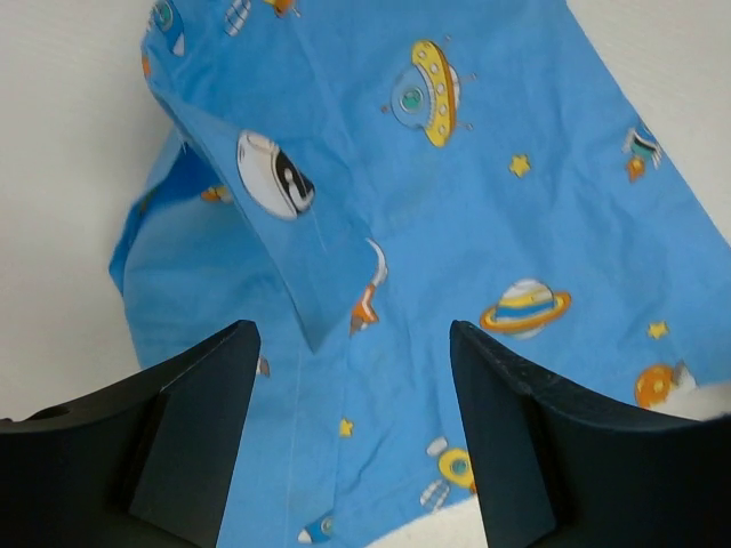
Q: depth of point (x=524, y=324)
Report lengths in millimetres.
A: Somewhere near 279 mm.
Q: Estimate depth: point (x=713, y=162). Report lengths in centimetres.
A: About 28.2 cm.
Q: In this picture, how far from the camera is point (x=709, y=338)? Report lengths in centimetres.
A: Depth: 29.5 cm.
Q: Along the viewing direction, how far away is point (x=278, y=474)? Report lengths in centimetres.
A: Roughly 27.2 cm.
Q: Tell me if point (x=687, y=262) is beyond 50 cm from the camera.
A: no
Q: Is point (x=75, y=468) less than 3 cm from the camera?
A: no
